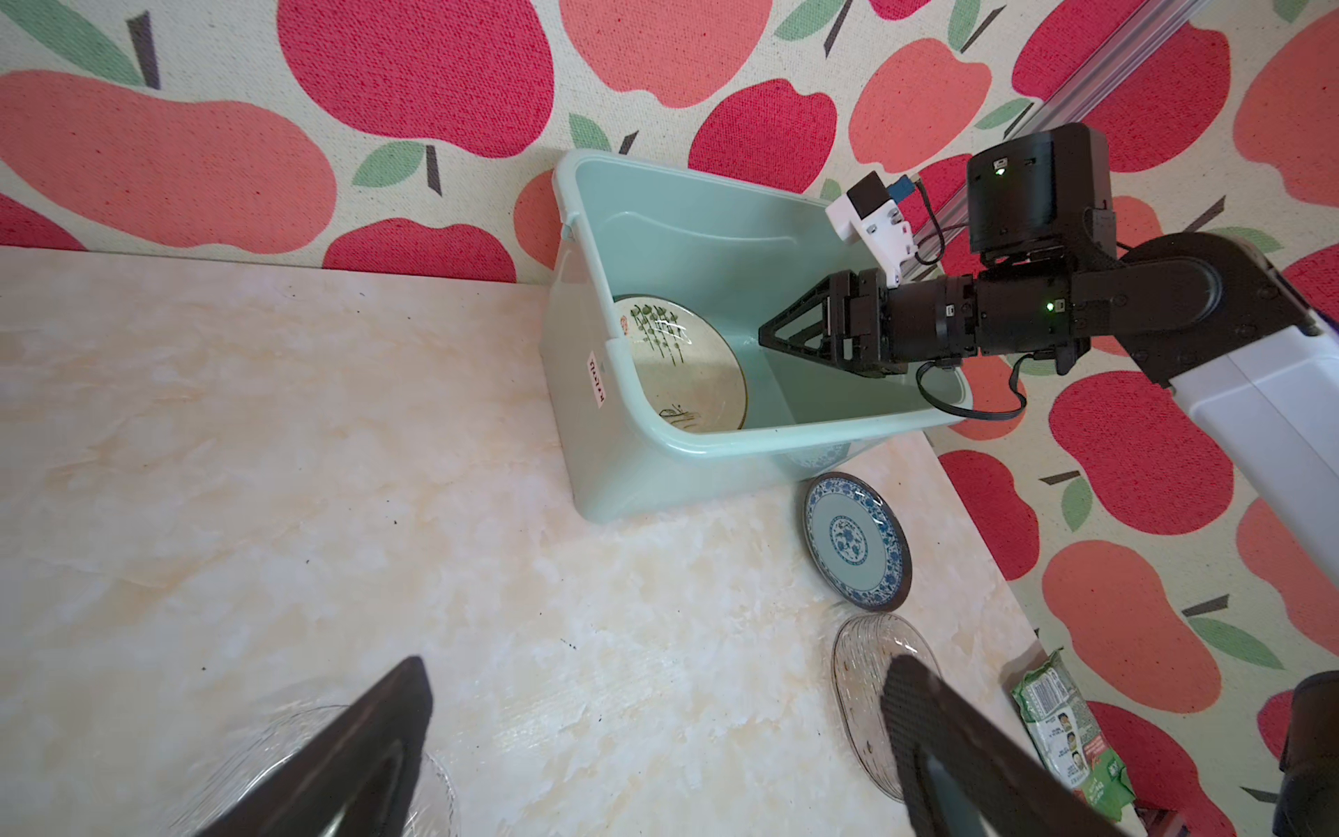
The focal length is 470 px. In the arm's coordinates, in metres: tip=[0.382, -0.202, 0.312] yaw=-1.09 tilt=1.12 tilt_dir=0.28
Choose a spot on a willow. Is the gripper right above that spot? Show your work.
Willow: pixel (689, 363)
Spot straight below the gripper: (487, 738)
Error right in the image ≈ 0.145 m
Error up in the image ≈ 0.321 m
Image right, in the arm's axes = (cos(yaw), sin(yaw)) = (cos(-1.09), sin(-1.09)) = (0.462, -0.887)
Image up, in the arm's axes = (-sin(yaw), cos(yaw)) = (0.887, 0.462)
Move = error right * image right + error up * image up = 0.145 * (0.462, -0.887) + 0.321 * (0.887, 0.462) = (0.352, 0.020) m
New position = tip + move = (0.382, -0.202) + (0.352, 0.020) = (0.734, -0.182) m
Length of the move = sqrt(0.352^2 + 0.020^2) = 0.353 m
Lined up (within 0.02 m)? 0.353 >= 0.02, so no
